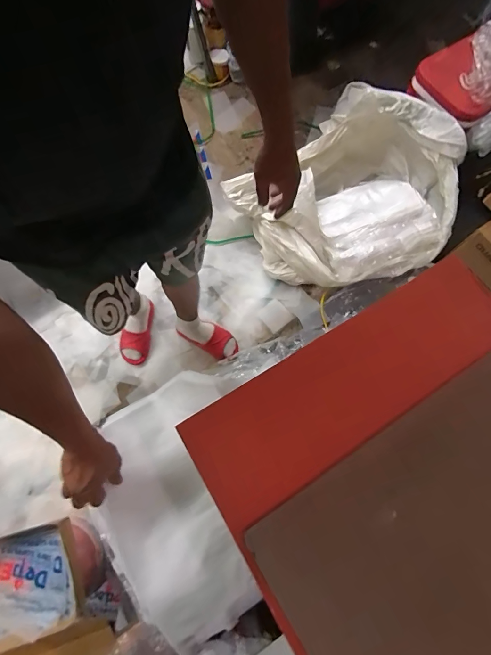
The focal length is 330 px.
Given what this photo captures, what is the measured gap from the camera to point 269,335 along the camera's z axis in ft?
4.239

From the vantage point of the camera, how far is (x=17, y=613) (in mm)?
637

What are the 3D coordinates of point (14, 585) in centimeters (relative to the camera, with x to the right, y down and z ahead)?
(-46.4, 51.9, 65.6)

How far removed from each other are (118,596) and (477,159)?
1.964 m

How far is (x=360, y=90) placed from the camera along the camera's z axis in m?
1.443

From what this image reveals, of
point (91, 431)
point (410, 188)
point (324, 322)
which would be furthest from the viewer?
point (410, 188)

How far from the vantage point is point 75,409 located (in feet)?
1.529

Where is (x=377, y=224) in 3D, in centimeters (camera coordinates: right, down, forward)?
(52.6, -41.3, 130.3)

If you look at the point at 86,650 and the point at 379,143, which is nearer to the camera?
the point at 86,650

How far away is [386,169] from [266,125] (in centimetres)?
126.2

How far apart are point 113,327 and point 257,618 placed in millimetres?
766

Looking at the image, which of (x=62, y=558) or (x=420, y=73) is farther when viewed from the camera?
(x=420, y=73)

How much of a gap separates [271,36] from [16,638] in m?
1.104

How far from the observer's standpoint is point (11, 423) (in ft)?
4.040

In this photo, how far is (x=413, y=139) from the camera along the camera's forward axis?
54.68 inches

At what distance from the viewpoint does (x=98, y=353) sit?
4.645ft

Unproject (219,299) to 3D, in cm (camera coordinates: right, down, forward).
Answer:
(-11.0, -11.8, 137.3)

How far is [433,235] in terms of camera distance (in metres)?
1.297

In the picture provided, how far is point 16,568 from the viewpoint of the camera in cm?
66.3

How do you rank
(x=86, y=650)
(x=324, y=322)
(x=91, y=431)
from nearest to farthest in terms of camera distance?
1. (x=91, y=431)
2. (x=86, y=650)
3. (x=324, y=322)

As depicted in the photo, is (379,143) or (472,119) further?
(379,143)

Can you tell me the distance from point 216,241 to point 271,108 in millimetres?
961

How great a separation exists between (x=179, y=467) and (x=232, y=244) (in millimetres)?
1021
